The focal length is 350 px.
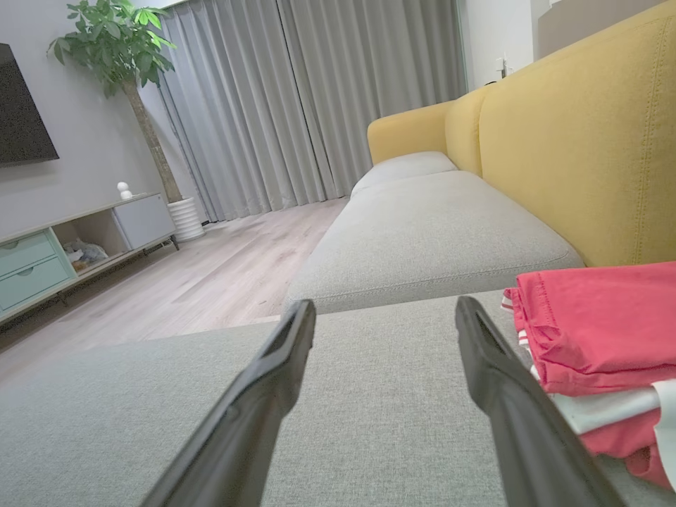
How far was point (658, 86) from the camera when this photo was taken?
1.307ft

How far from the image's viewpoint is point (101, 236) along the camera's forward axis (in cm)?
261.7

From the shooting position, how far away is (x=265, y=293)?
165.3 centimetres

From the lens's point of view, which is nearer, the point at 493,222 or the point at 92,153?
the point at 493,222

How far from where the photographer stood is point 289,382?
0.084 meters

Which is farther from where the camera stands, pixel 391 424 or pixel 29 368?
pixel 29 368

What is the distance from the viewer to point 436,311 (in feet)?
1.269

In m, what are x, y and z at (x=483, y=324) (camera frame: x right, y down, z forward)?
(0.040, 0.019, 0.090)

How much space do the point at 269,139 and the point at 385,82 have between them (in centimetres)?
129.0

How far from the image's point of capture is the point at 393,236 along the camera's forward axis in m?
0.730

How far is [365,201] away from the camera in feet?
4.018

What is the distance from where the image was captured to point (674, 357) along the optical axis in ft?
0.513

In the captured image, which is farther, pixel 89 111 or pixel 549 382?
pixel 89 111

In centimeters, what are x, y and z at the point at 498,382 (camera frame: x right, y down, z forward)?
(3.6, 2.9, 7.3)

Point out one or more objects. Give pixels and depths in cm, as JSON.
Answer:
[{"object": "garment", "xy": [669, 367], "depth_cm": 15.9}, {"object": "TV cabinet", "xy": [36, 261], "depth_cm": 200.6}]

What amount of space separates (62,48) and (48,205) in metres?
1.185

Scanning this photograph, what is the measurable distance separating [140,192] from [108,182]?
0.321 m

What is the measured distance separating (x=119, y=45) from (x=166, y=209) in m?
1.210
